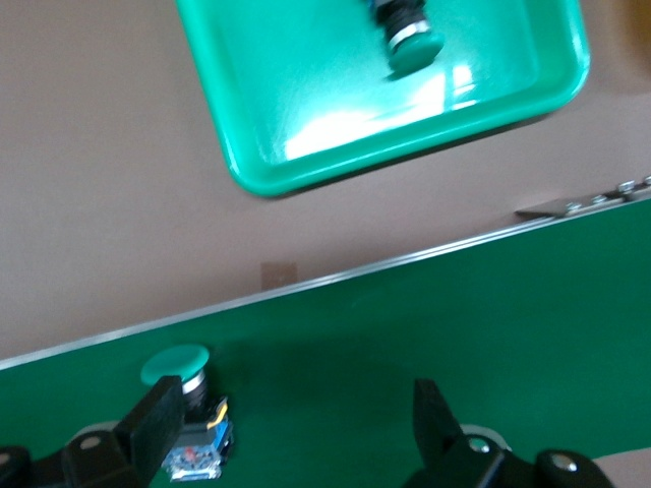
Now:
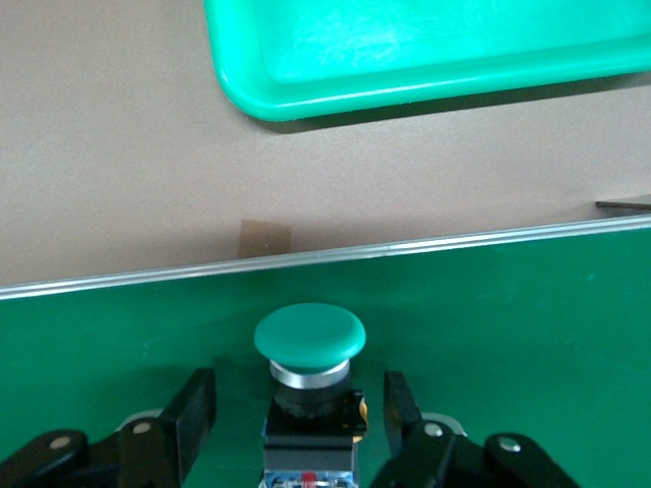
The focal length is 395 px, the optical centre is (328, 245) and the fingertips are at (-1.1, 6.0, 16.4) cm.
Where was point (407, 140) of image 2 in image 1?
[368, 190]
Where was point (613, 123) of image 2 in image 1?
[515, 154]
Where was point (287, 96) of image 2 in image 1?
[278, 177]
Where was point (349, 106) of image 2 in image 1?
[320, 177]
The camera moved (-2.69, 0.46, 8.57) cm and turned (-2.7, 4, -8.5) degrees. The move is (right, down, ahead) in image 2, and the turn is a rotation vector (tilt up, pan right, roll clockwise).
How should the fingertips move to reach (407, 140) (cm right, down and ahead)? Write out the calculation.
Same point in image 1: (368, 190)
Lens distortion: small
Corrected for the turn = (368, 190) rotated by (2.7, -4, 8.5) degrees = (350, 176)
Shift in x = 350 − 407 = -57 px
Pixels from centre = 350 − 328 = 22 px
Depth = (focal length × move right − pixels from centre × move ahead) / shift = (395 × (-2.69) − 22 × 8.57) / (-57) = (-1062.55 − 188.54) / (-57) = -1251.09 / (-57) = 21.9 cm
Right of the camera = (x − centre x) × depth / focal length = (407 − 328) × 21.9 / 395 = 4.4 cm
Down from the camera = (y − centre y) × depth / focal length = (140 − 245) × 21.9 / 395 = -5.8 cm
From the fingertips = (right, down, depth) − fingertips = (4.4, -5.8, 21.9) − (-1.1, 6.0, 16.4) = (5.5, -11.8, 5.5) cm
Between the fingers? no
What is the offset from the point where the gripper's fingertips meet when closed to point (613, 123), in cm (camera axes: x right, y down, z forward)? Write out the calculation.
Same point in image 1: (515, 154)
Lens distortion: small
Corrected for the turn = (515, 154) rotated by (2.7, -4, 8.5) degrees = (496, 164)
Shift in x = 496 − 613 = -117 px
Pixels from centre = 496 − 328 = 168 px
Depth = (focal length × move right − pixels from centre × move ahead) / shift = (395 × (-2.69) − 168 × 8.57) / (-117) = (-1062.55 − 1439.76) / (-117) = -2502.31 / (-117) = 21.4 cm
Right of the camera ≈ 15.7 cm
Down from the camera ≈ -6.7 cm
From the fingertips = (right, down, depth) − fingertips = (15.7, -6.7, 21.4) − (-1.1, 6.0, 16.4) = (16.8, -12.7, 5.0) cm
Between the fingers? no
